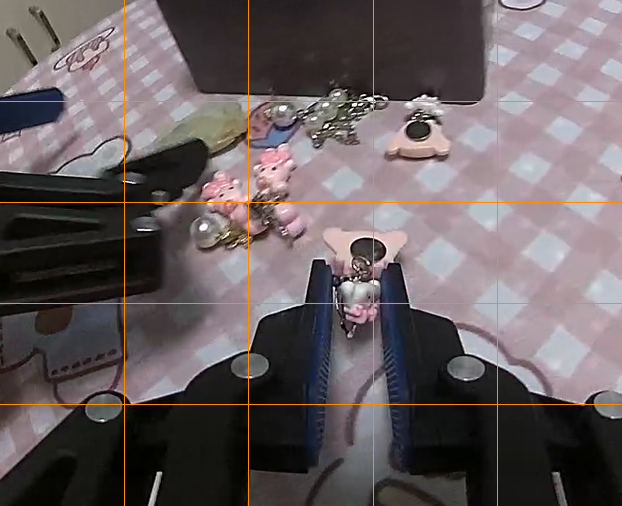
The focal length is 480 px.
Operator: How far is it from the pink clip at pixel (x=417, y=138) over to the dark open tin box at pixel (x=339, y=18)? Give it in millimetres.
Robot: About 54 millimetres apart.
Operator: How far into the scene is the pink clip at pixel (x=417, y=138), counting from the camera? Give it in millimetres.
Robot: 169 millimetres, roughly.
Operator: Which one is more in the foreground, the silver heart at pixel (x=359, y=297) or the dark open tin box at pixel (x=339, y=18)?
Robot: It's the silver heart.
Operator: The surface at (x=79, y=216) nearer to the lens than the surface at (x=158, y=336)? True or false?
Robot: True
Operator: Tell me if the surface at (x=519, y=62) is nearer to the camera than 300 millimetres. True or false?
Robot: True
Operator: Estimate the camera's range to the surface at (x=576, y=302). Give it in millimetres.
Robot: I'd say 125 millimetres.
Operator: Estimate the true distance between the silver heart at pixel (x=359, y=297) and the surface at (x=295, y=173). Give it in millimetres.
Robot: That's roughly 72 millimetres.
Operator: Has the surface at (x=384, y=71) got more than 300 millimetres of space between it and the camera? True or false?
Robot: False
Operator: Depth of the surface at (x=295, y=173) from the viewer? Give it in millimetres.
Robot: It's about 181 millimetres away.
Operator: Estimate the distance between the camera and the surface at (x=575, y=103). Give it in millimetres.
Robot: 163 millimetres or so.
